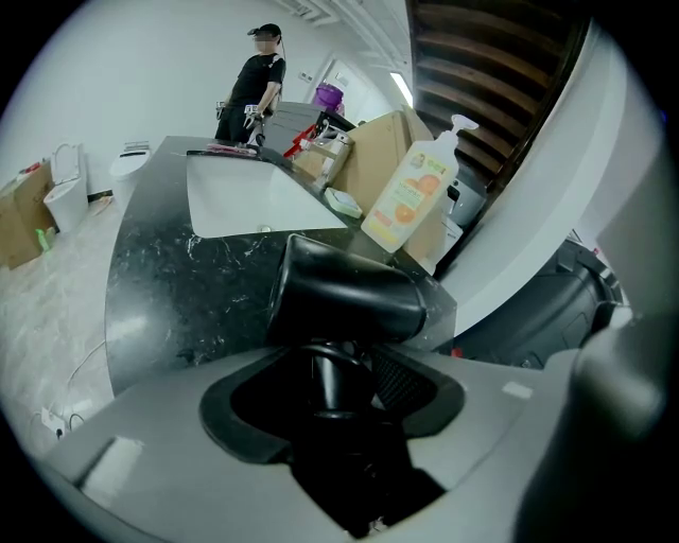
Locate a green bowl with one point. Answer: I don't see a green bowl.
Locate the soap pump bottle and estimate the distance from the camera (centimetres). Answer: [408, 195], 27.0 cm
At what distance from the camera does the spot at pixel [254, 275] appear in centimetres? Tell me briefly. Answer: It's 14.7 cm away.
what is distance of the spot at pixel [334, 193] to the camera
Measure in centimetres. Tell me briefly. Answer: Roughly 42.4 cm.
